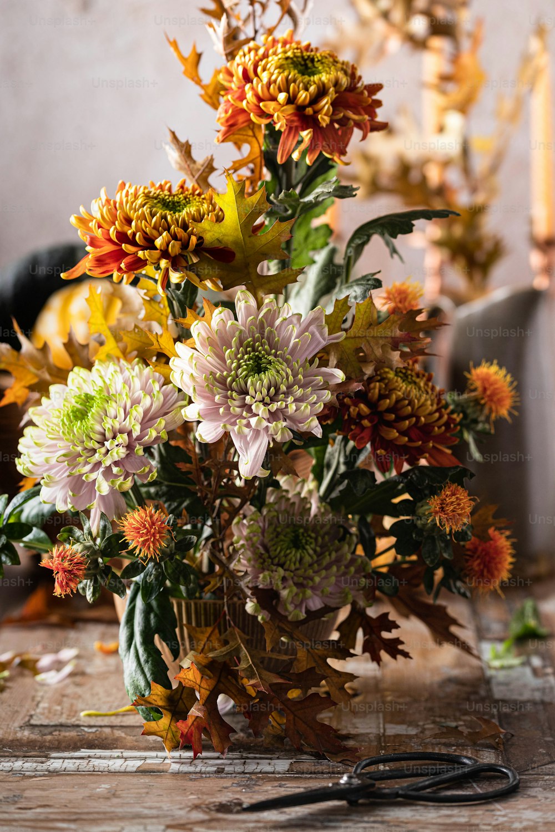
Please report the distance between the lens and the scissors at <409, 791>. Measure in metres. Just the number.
0.774
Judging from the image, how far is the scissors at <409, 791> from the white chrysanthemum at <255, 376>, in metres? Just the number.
0.274
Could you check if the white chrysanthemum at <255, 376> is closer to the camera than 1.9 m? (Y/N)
Y
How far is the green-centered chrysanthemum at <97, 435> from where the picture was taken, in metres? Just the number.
0.801
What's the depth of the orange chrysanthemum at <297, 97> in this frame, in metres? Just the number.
0.810
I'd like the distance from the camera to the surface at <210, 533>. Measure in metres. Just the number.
0.887
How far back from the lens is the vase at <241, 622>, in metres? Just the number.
0.895
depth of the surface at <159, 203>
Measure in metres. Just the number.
0.806
